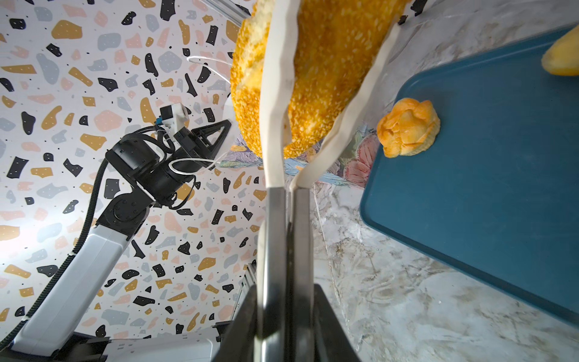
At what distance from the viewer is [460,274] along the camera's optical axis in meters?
0.243

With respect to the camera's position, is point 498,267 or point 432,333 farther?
point 432,333

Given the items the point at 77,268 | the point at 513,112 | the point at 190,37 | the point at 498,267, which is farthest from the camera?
the point at 190,37

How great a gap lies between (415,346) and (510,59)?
364 millimetres

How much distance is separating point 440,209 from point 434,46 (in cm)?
27.9

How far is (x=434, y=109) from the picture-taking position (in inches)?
11.64

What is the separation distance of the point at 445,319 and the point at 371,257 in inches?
4.67

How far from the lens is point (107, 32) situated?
0.537 m

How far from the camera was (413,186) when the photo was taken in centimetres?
31.5

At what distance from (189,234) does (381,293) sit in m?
0.601

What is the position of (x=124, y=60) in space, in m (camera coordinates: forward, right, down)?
(0.559, -0.441, -0.306)

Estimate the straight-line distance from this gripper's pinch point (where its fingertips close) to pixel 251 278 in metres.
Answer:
0.706

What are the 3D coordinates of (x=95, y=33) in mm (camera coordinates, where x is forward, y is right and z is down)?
(528, -493, -355)

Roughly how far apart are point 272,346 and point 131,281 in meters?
0.782

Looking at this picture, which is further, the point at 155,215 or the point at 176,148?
the point at 155,215

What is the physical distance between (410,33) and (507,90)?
9.62 inches

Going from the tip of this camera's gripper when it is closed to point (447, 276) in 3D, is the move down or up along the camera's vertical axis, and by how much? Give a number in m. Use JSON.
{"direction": "down", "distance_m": 0.063}

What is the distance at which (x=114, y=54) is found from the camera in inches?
21.60

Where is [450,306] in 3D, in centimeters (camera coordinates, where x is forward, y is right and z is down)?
(24.2, 19.8, 14.2)

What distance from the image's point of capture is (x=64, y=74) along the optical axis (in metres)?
0.520

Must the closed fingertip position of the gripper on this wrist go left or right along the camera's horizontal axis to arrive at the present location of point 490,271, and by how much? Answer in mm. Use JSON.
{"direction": "right", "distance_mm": 224}

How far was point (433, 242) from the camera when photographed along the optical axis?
0.893 ft

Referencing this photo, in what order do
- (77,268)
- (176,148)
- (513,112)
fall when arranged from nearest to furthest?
(513,112), (77,268), (176,148)

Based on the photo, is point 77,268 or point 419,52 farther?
point 419,52

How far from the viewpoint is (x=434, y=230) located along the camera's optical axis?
10.82 inches

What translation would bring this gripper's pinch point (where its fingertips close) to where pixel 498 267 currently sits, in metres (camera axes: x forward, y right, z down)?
(0.121, 0.227, 0.037)

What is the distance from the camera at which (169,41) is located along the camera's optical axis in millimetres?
587
